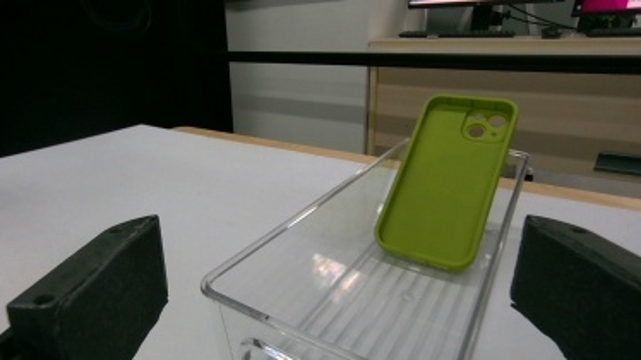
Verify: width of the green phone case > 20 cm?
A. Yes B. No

B.

